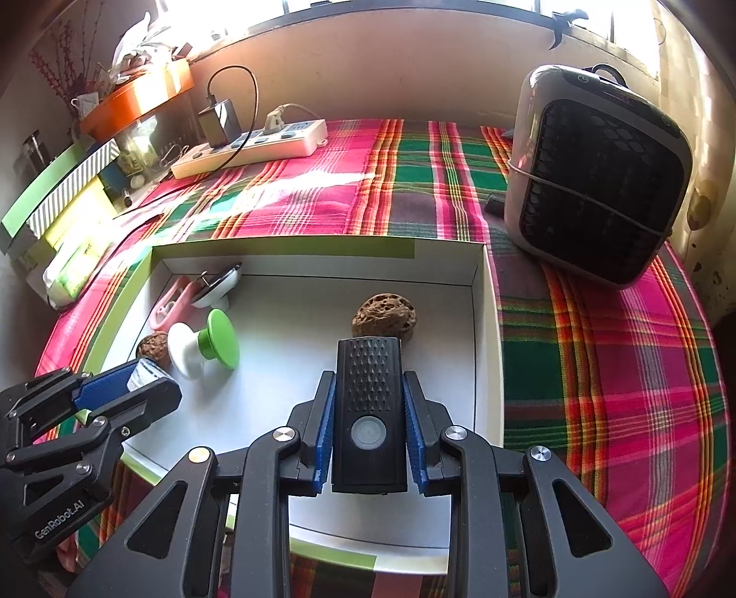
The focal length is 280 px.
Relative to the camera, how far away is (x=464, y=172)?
0.809 feet

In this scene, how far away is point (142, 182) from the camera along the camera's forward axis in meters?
0.390

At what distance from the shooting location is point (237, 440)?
0.123 m

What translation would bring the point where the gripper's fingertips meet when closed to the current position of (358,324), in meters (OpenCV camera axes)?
(-0.005, -0.029, 0.004)

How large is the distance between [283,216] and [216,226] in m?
0.073

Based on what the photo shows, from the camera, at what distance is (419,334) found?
0.147 m

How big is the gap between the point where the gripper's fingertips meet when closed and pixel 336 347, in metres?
0.030

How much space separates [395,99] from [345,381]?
1.517 feet

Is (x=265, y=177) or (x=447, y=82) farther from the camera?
(x=447, y=82)

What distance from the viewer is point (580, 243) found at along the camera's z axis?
0.132m

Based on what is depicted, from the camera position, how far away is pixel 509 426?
0.115 meters

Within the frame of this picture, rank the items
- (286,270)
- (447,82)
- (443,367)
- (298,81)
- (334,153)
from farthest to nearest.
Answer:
(298,81), (447,82), (334,153), (286,270), (443,367)

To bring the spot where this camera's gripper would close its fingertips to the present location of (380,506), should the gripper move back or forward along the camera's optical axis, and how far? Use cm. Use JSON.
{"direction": "back", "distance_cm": 2.8}

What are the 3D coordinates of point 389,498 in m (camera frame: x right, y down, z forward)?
(0.010, 0.082, 0.103)

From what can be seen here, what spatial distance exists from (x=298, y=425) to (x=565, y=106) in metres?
0.184

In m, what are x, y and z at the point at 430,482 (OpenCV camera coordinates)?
(0.018, 0.047, 0.065)

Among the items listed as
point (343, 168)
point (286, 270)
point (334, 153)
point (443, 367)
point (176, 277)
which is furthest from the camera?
point (334, 153)

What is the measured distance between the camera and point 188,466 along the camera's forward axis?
0.191ft

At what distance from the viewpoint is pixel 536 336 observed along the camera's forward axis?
0.457 feet

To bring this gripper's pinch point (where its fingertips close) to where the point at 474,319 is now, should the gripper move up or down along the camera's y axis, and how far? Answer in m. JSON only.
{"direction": "up", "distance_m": 0.030}

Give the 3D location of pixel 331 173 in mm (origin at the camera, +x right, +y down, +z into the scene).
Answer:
(-34, -137, 263)

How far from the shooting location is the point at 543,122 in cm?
10.1

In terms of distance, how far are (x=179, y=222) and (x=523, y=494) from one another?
0.356 meters

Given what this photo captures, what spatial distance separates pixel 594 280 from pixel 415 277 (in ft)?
0.413

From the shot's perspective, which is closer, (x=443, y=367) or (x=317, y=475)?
(x=317, y=475)

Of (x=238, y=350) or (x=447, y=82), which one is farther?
(x=447, y=82)

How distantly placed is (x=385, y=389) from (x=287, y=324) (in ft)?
0.256
